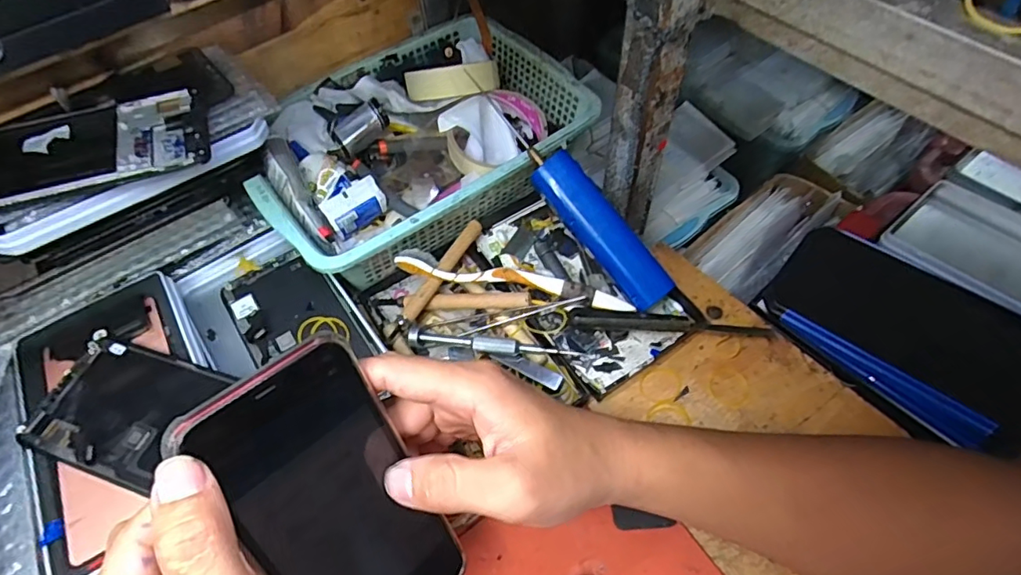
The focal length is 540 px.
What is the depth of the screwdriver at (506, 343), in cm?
39.2
